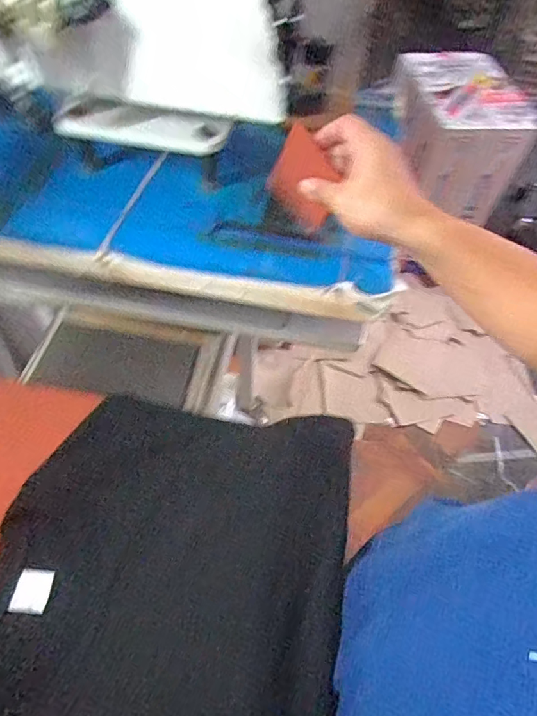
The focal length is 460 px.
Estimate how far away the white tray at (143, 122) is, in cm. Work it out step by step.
Opposite edges: (55, 113), (226, 141)
Actual span ~ 18.5 cm
Apparent span = sqrt((226 - 55)**2 + (141 - 113)**2) = 173 px
Depth = focal length * actual span / apparent span = 460 * 18.5 / 173 = 49.2 cm
